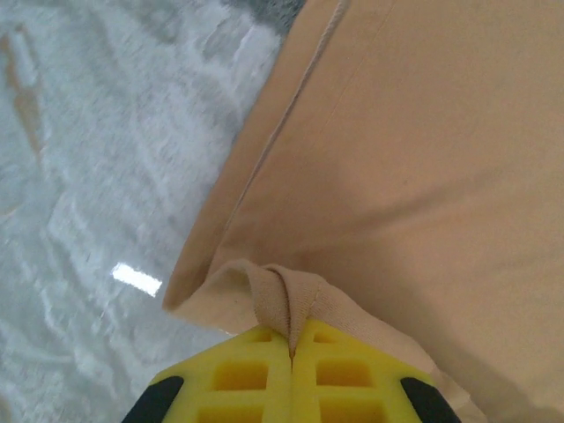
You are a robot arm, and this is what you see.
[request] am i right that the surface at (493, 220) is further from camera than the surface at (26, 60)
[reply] Yes
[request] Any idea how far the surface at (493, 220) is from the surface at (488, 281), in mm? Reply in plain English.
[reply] Just about 31 mm.
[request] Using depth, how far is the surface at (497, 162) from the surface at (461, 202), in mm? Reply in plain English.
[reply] approx 24 mm
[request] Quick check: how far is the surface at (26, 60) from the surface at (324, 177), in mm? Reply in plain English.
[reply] The distance is about 130 mm.
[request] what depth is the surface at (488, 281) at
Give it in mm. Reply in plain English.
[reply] Depth: 172 mm.
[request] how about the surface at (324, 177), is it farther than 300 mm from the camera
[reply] No
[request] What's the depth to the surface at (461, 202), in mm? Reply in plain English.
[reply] Roughly 163 mm.
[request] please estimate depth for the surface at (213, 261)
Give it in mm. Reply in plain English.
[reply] The depth is 158 mm.
